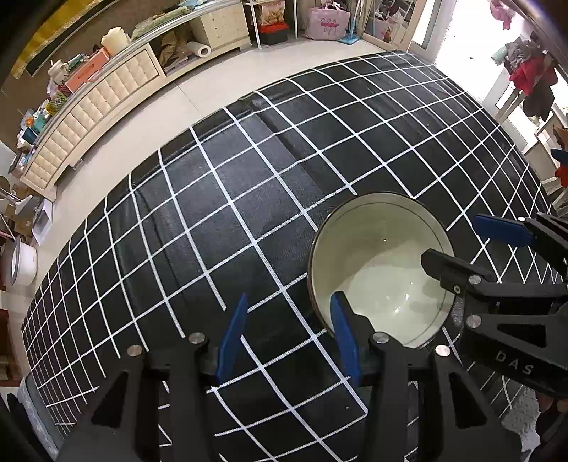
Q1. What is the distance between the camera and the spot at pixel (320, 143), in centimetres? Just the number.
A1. 20.8

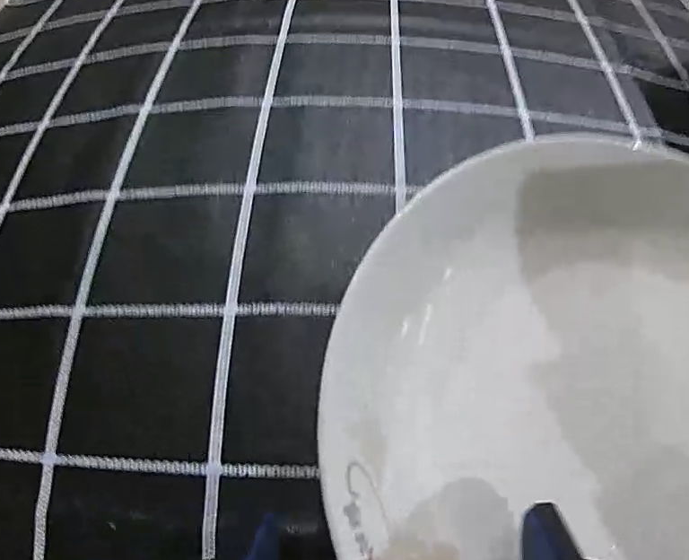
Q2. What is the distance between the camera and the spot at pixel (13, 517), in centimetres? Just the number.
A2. 12.1

